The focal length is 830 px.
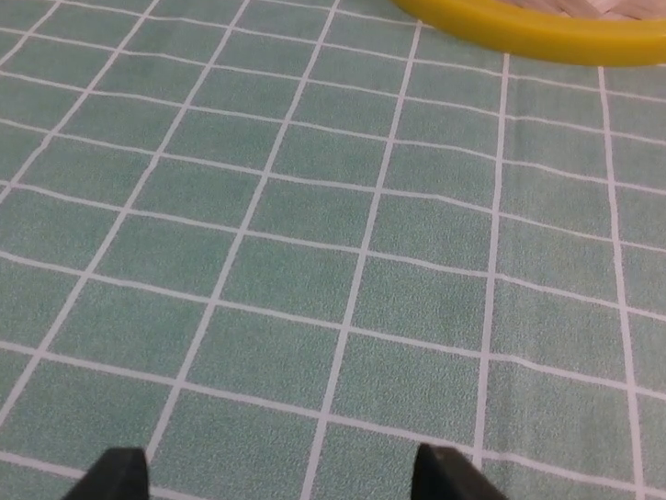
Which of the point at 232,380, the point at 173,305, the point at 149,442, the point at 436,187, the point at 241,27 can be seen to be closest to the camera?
the point at 149,442

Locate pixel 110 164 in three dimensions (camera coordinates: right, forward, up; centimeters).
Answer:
(-9.8, 36.2, 3.8)

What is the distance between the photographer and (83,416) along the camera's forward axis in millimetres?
262

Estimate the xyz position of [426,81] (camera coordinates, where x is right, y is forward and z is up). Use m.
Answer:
(0.048, 0.445, 0.088)

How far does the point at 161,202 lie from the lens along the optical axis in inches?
13.66

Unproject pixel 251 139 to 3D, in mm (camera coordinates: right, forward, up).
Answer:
(-38, 390, 52)

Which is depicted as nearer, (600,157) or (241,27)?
(600,157)

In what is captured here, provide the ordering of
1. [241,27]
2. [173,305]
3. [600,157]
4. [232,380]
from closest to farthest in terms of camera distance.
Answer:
[232,380] < [173,305] < [600,157] < [241,27]

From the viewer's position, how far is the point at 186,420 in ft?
0.876

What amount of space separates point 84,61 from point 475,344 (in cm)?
25.1

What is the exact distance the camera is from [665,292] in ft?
1.128

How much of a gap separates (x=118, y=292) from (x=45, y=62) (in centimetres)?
17.4

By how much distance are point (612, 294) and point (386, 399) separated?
111 mm

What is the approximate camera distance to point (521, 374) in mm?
301

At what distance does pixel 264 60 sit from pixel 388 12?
0.095 metres

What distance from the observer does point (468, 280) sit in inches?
13.15

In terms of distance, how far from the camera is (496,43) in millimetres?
475

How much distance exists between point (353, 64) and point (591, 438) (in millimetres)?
244

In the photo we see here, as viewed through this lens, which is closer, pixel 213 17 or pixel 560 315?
pixel 560 315

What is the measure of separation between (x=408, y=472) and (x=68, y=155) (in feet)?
0.681

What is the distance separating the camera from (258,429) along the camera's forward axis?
0.268 meters

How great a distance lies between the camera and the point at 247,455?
260mm

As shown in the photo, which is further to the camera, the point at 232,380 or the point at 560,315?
the point at 560,315
